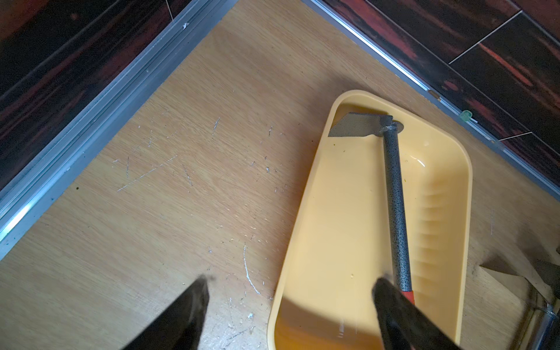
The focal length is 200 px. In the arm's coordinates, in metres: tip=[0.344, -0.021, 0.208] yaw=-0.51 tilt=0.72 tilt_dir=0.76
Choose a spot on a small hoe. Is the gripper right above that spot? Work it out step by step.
Small hoe: at (394, 197)
Spot straight below the gripper: (251, 243)
Error right in the image ~ 0.205 m
Error up in the image ~ 0.063 m
Image right, in the arm's axes = (cos(yaw), sin(yaw)) = (cos(-0.51), sin(-0.51)) = (0.873, -0.488)
Image up, in the arm's axes = (-sin(yaw), cos(yaw)) = (0.488, 0.873)
Move = error right * image right + error up * image up = 0.205 * (0.873, -0.488) + 0.063 * (0.488, 0.873) = (0.210, -0.045) m
New position = tip + move = (0.344, -0.021) + (0.210, -0.045) = (0.554, -0.066) m
Length of the move = sqrt(0.210**2 + (-0.045)**2) = 0.215 m
Lined up (within 0.02 m)? 0.215 >= 0.02, so no
